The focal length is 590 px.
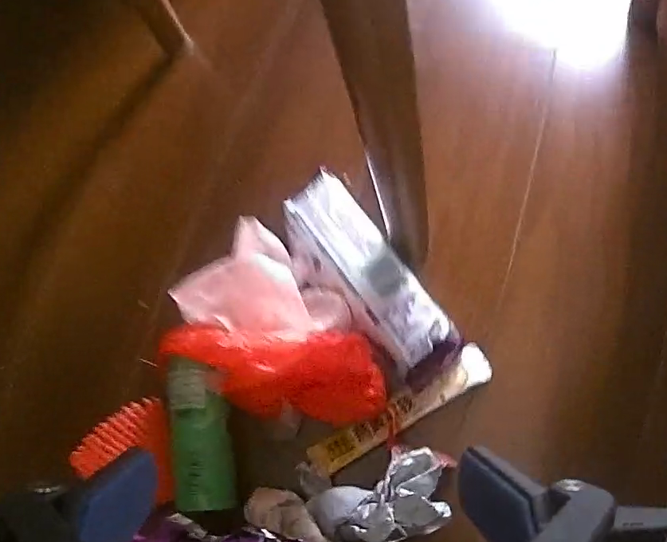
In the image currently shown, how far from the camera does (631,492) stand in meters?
0.389

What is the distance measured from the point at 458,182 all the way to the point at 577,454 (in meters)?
0.248

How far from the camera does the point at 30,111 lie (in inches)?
25.03

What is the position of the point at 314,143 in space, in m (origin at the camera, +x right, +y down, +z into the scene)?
(-0.017, -0.119, 0.549)

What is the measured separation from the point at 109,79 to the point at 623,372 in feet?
1.993

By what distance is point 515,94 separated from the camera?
20.82 inches

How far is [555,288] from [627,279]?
6.3 centimetres

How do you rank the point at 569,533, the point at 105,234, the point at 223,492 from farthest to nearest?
1. the point at 105,234
2. the point at 223,492
3. the point at 569,533

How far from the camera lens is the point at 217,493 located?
42.2 cm

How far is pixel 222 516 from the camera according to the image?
44.1 cm

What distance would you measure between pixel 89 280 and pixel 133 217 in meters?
0.074

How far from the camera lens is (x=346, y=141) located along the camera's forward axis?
54.6 cm

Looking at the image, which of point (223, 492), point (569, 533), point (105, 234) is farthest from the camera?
point (105, 234)

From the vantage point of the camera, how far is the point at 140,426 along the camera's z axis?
0.453 m

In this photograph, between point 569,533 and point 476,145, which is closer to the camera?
point 569,533

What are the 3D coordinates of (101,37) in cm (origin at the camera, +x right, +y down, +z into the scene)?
(-28.5, -29.6, 66.2)

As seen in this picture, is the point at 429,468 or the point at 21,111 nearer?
the point at 429,468

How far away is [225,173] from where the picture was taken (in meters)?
0.553

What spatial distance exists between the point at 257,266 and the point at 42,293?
0.825 ft

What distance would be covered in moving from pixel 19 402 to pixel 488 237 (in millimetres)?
462

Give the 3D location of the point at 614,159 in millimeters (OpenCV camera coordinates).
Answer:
(253, -104, 488)

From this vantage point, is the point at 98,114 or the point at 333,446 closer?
the point at 333,446

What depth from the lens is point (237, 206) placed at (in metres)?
0.539
